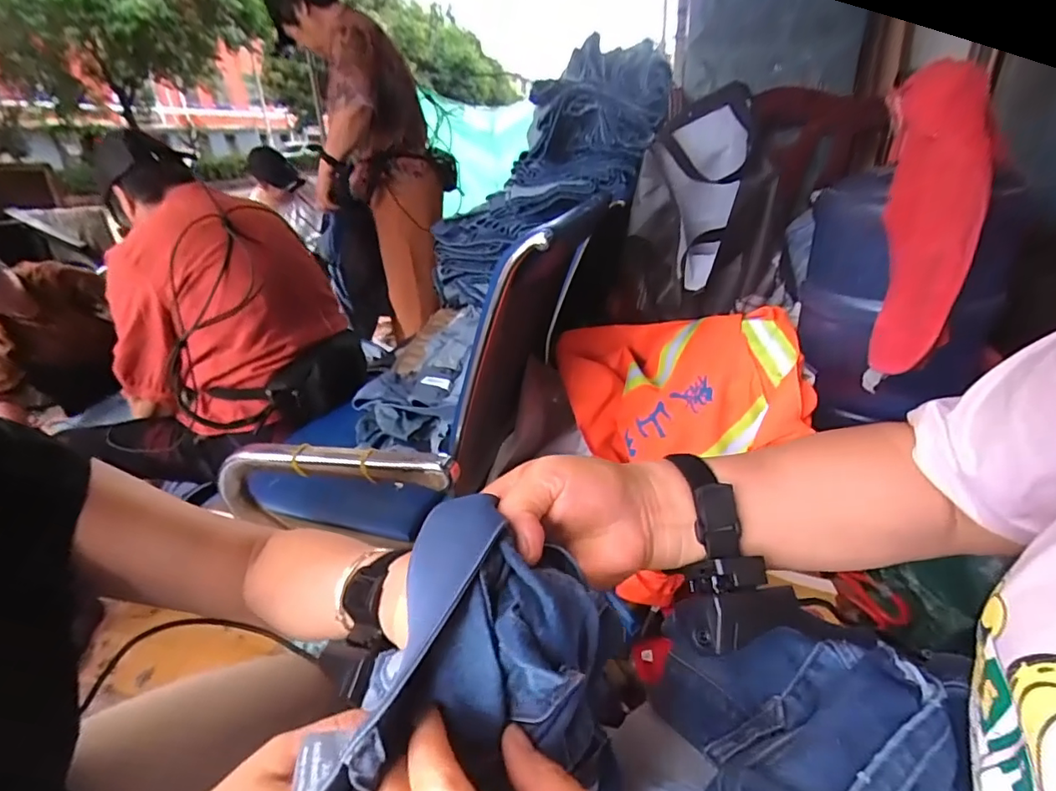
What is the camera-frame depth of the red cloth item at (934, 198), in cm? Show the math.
Edges: (942, 59), (916, 366)
True size parallel to the image plane ≈ 36.2 cm
Size in the image = √((942 − 916)² + (366 − 59)²) = 308 px
Focal length ≈ 530 px
Distance from the camera = focal length × true size ÷ size in the image = 530 × 36.2 ÷ 308 = 62.3 cm
